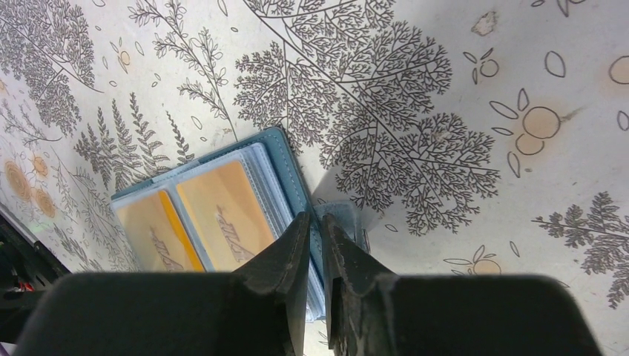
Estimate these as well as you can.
approach-axis distance from the jaw tips to the gold card @ (x=223, y=209) ... 1.5 centimetres
the gold card @ (x=223, y=209) offset from gripper (L/R) ... left by 4.8 centimetres
